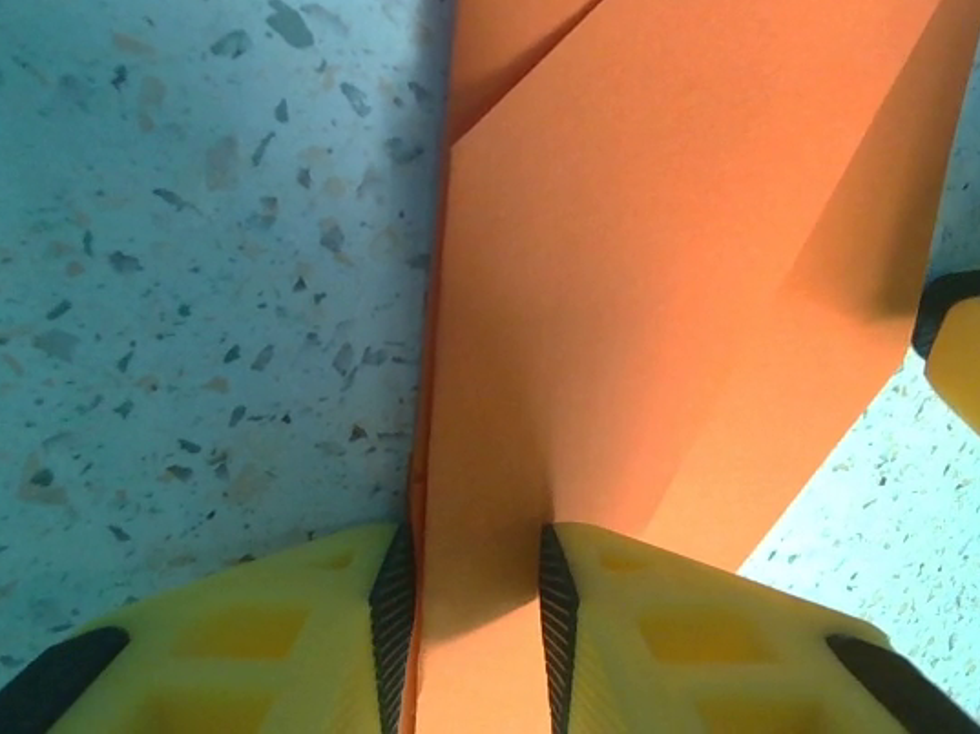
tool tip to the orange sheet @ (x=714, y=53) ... 3 in
